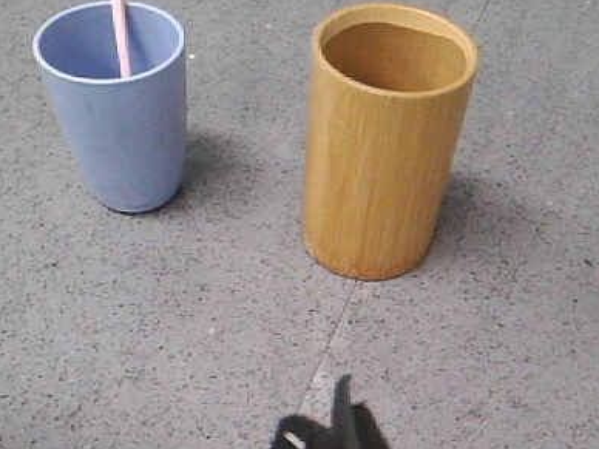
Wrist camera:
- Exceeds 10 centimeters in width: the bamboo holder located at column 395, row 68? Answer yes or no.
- no
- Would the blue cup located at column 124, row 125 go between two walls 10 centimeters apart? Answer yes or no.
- yes
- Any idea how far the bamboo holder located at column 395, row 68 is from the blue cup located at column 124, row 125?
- about 15.0 centimeters
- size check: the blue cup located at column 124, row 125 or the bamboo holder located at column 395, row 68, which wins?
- the bamboo holder
